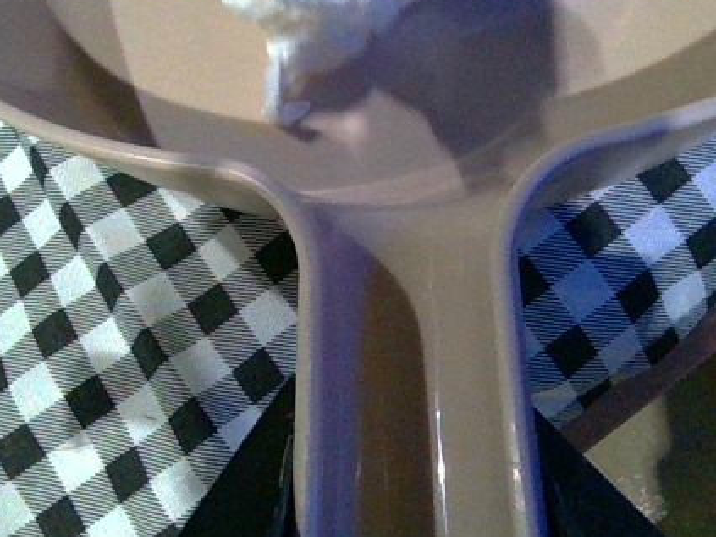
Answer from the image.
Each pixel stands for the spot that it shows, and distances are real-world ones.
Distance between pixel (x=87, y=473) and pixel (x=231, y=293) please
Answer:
5.4 centimeters
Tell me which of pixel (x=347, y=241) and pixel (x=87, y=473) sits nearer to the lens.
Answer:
pixel (x=347, y=241)
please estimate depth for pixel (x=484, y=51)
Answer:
16.1 centimeters
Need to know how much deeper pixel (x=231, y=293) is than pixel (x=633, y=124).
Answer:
7.4 centimeters
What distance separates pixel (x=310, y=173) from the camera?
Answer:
15.7 centimeters
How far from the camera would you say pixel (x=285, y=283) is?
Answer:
16.1 centimeters
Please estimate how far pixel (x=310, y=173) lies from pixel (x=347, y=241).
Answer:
6.1 centimeters
